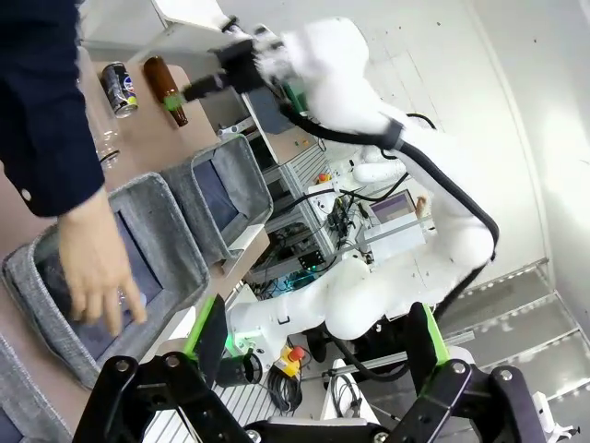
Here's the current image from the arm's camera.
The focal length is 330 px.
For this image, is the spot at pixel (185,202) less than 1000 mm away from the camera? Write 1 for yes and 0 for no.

1

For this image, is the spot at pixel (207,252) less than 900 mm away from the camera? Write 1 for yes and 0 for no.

1

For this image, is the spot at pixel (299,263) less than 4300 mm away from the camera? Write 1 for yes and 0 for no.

1

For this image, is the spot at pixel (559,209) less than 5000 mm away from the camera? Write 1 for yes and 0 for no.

1

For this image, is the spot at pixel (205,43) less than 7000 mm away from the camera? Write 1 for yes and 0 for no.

1

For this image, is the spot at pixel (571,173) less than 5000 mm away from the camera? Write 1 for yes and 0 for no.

1

